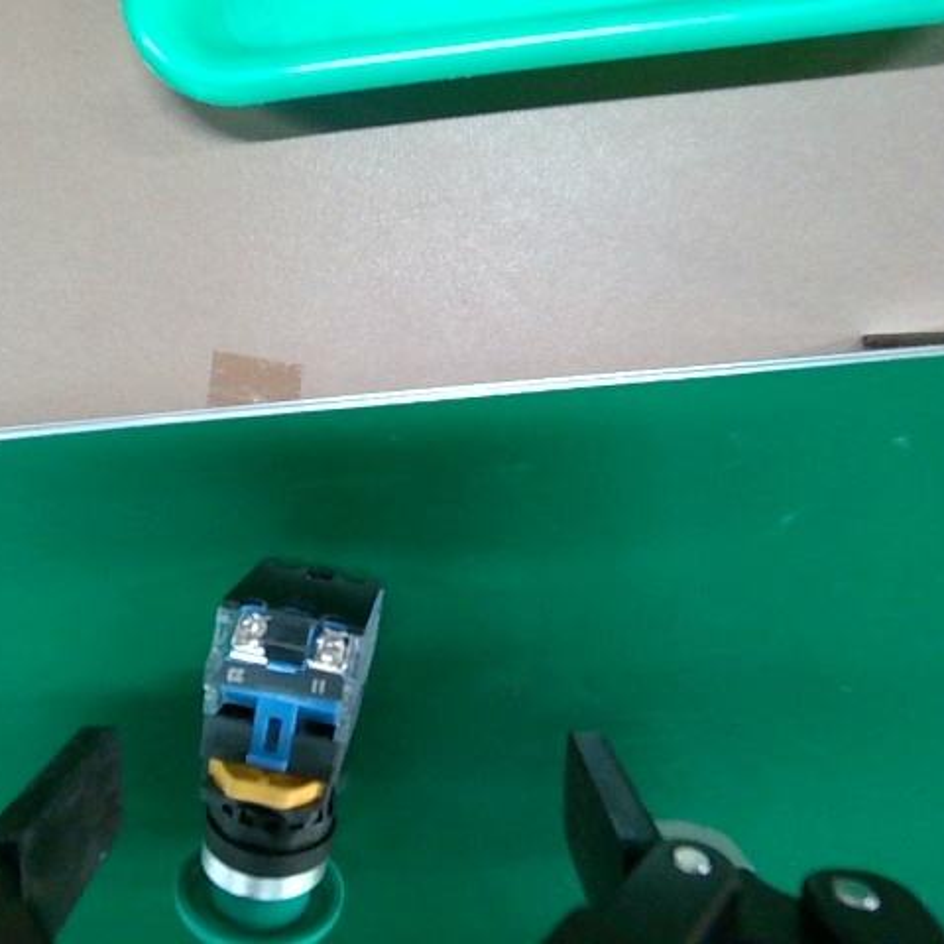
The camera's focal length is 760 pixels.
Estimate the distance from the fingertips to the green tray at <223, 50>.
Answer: 7 in
